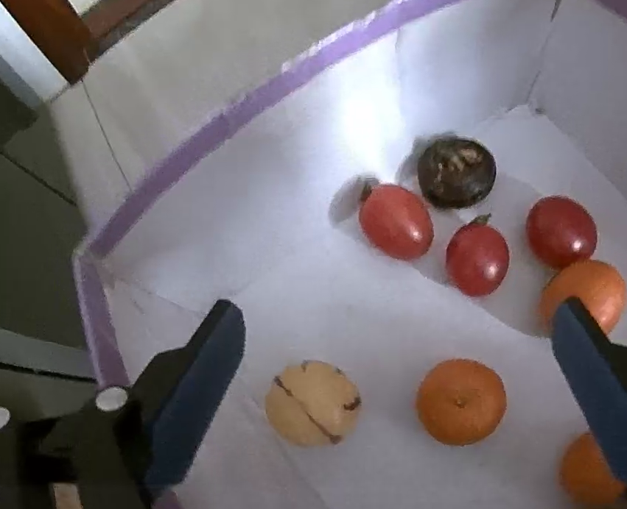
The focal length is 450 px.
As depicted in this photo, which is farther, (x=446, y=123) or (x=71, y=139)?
(x=71, y=139)

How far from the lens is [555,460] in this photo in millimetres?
186

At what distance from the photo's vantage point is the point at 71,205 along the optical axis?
0.805 meters

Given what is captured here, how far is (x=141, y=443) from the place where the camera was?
0.075 m

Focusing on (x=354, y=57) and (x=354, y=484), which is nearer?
(x=354, y=57)

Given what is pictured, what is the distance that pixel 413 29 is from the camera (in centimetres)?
15.9

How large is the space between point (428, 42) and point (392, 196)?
0.253 ft

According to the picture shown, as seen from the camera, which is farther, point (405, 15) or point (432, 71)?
point (432, 71)

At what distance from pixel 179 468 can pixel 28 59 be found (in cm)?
117.2

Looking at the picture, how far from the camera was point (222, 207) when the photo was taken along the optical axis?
7.17 inches

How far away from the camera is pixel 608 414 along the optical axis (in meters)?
0.072

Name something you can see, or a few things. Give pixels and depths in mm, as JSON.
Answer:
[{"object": "dark round fruit", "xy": [457, 172], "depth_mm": 217}]

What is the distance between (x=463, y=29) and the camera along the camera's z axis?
0.169 metres

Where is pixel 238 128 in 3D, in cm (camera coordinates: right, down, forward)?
(-2.8, -4.4, 15.5)

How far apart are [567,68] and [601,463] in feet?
0.642

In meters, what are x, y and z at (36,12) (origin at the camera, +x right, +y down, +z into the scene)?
(-0.710, -0.533, 0.836)

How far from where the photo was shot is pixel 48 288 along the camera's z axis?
1.809ft

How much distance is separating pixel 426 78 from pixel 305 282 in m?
0.120
